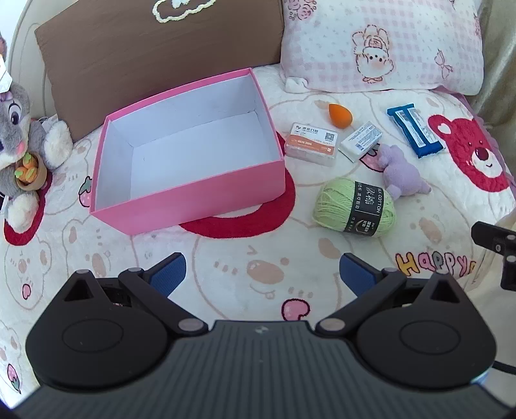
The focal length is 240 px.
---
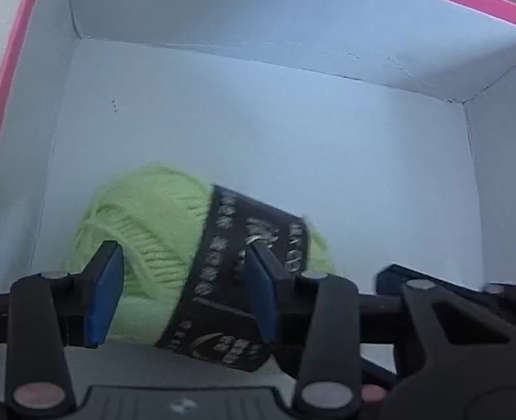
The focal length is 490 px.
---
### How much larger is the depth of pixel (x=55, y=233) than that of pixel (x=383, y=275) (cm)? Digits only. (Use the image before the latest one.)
29.9

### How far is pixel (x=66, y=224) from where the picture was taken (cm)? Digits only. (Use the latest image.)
23.5

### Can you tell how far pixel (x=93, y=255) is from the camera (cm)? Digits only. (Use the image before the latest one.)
36.8

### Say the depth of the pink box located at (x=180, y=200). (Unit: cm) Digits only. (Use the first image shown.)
31.6

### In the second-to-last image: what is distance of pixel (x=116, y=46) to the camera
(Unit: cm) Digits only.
38.0

